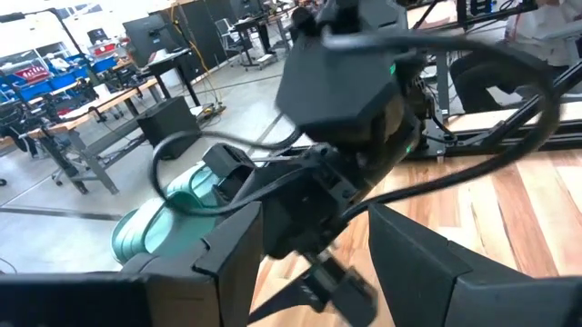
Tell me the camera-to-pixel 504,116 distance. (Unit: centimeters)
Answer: 67.3 cm
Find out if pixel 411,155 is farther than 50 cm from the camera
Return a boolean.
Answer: true
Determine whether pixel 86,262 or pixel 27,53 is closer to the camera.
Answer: pixel 86,262
